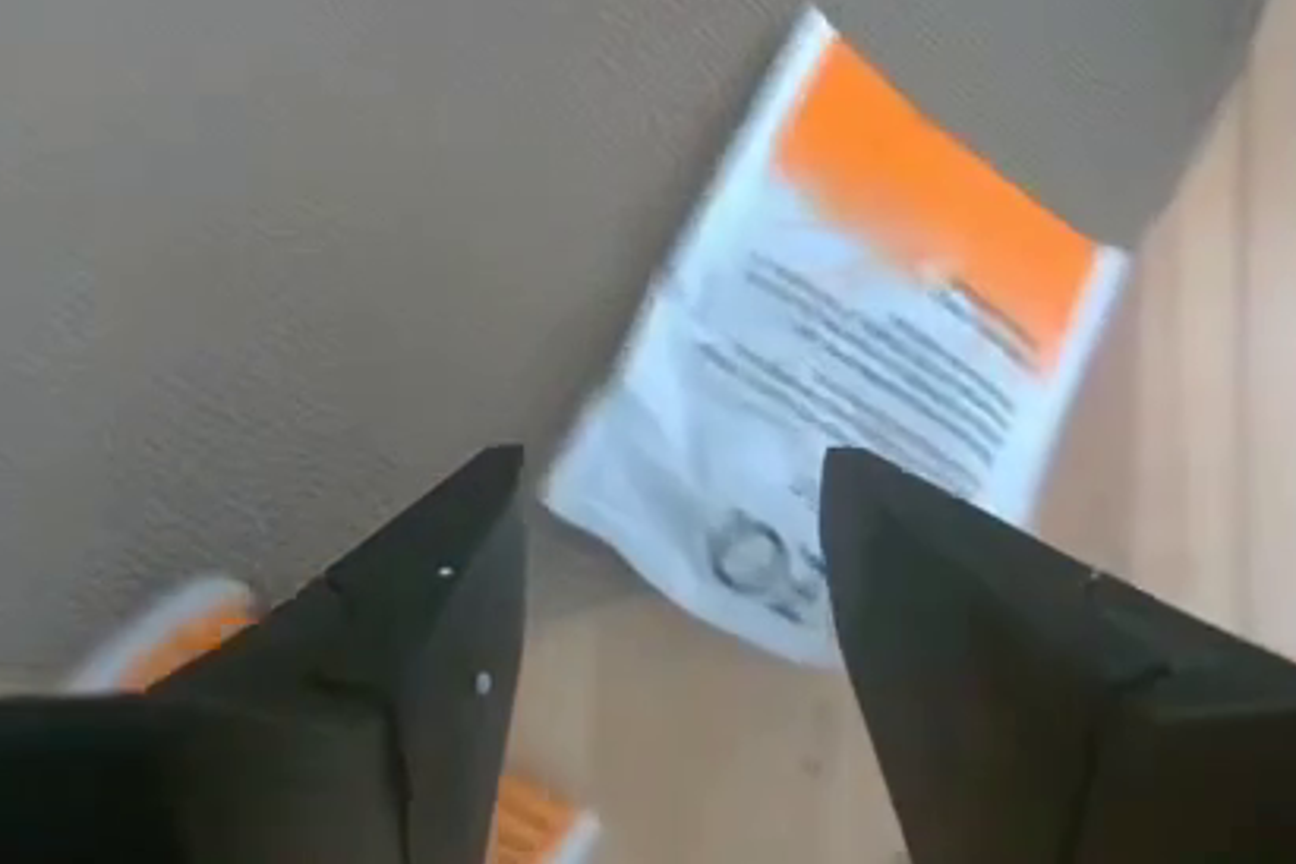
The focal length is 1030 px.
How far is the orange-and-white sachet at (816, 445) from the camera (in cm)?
15.4
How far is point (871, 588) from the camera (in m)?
0.09
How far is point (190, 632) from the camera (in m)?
0.11
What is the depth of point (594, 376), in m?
0.13
